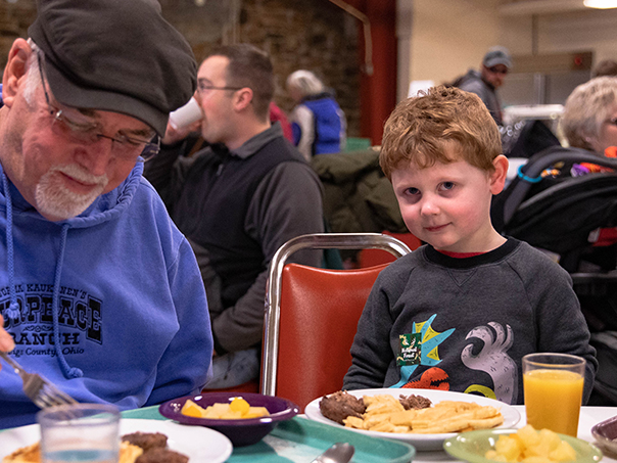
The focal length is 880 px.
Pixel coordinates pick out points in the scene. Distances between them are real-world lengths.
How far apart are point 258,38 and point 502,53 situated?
4108mm

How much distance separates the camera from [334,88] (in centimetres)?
1133

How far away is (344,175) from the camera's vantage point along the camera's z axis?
12.9 ft

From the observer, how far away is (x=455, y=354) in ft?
5.05

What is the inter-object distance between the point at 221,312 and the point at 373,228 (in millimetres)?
1239

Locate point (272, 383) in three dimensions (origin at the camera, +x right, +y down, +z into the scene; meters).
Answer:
(-0.07, 0.30, 1.71)

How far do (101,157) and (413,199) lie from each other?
708mm

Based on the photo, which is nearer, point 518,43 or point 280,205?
point 280,205

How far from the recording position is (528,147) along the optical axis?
4.31 metres

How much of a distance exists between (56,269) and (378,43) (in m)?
9.93

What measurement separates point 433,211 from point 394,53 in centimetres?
973

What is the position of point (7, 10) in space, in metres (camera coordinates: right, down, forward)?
(-3.05, -2.24, 8.68)

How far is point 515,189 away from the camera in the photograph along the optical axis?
292 centimetres

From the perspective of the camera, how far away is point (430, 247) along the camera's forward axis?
1713 mm

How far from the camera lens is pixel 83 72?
1.02 meters

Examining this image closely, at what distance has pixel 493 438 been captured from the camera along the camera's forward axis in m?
0.97

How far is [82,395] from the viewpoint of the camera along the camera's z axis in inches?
47.0

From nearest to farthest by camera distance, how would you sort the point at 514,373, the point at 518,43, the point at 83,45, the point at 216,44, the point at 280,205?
the point at 83,45 < the point at 514,373 < the point at 280,205 < the point at 216,44 < the point at 518,43

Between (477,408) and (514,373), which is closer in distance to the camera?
(477,408)

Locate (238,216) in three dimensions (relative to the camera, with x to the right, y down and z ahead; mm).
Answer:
(-218, -48, 2714)

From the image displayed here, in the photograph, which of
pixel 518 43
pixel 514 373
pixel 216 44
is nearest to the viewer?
pixel 514 373

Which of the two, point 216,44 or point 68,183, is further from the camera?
point 216,44

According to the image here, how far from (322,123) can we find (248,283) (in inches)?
187
